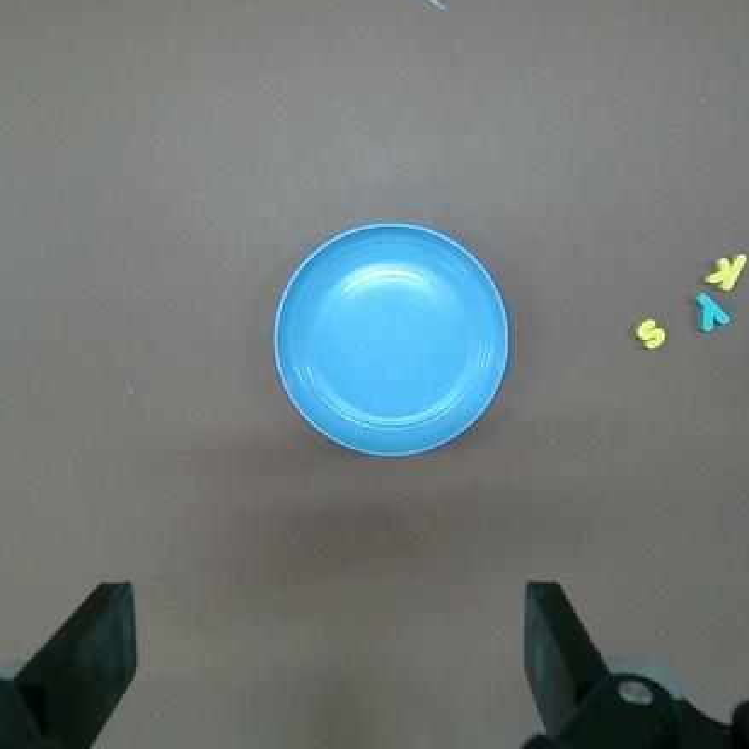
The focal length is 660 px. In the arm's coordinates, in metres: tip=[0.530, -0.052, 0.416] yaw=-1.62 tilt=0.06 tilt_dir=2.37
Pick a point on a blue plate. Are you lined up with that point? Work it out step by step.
Blue plate: at (389, 326)
Going straight down, the gripper lands at: (380, 356)
Gap right in the picture ≈ 0.008 m
Gap up in the picture ≈ 0.025 m
Picture right, in the arm's axes = (cos(yaw), sin(yaw)) = (cos(-1.62), sin(-1.62)) = (-0.049, -0.999)
Picture up, in the arm's axes = (-sin(yaw), cos(yaw)) = (0.999, -0.049)
Move = gap right × picture right + gap up × picture up = 0.008 × (-0.049, -0.999) + 0.025 × (0.999, -0.049) = (0.025, -0.009) m
New position = tip + move = (0.530, -0.052) + (0.025, -0.009) = (0.555, -0.061) m
Distance to move = √(0.025² + (-0.009)²) = 0.027 m
Lined up (within 0.02 m)? 0.027 ≥ 0.02, so no
